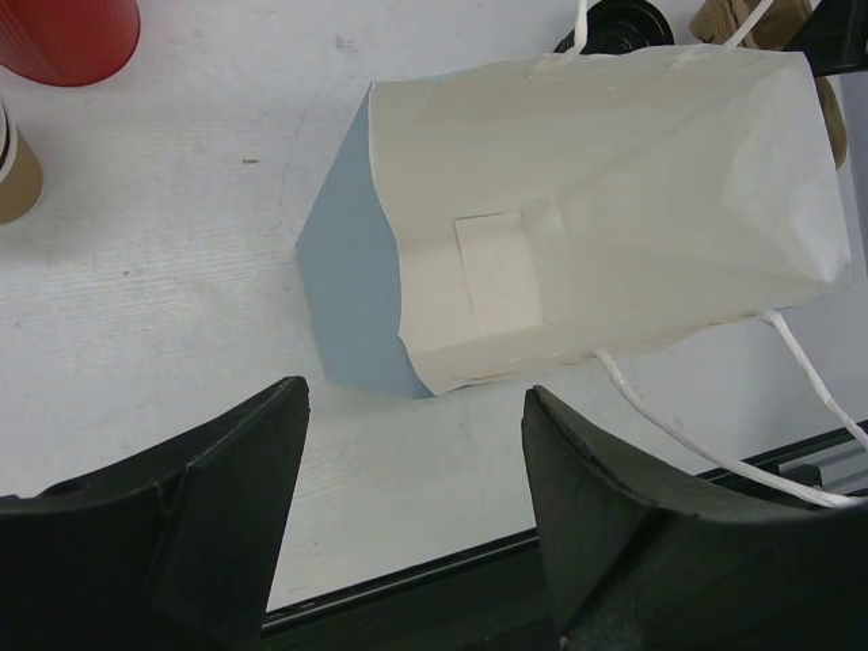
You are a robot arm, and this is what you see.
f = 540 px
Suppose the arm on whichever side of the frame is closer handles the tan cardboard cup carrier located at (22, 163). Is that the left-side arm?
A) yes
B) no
A
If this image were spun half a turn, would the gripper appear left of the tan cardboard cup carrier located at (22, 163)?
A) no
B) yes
B
